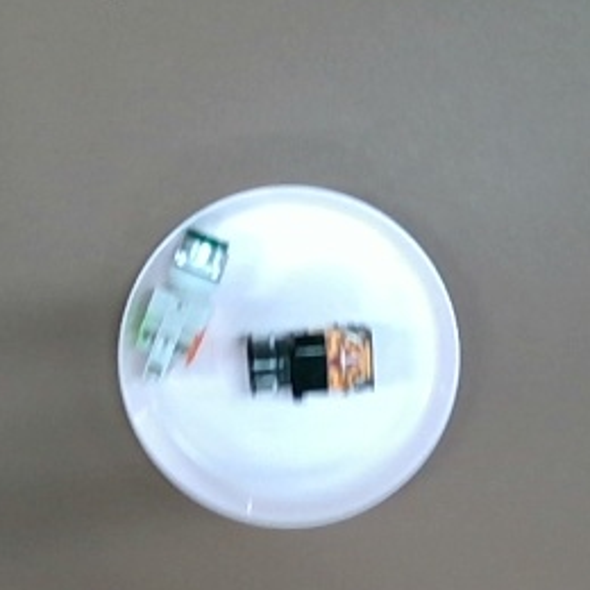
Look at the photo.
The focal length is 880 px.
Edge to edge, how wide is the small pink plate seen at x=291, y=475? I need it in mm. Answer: 188 mm.
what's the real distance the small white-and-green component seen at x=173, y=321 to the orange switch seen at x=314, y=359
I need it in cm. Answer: 7.7 cm.
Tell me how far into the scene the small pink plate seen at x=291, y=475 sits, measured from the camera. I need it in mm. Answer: 506 mm.
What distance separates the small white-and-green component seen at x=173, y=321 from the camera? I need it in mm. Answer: 455 mm.
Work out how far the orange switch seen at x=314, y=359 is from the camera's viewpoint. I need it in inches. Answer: 18.5 in.
